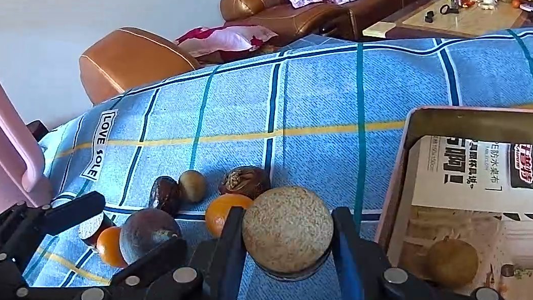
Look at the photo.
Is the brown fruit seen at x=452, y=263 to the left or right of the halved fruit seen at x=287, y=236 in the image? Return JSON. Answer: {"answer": "right"}
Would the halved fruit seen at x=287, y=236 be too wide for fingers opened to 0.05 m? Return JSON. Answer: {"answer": false}
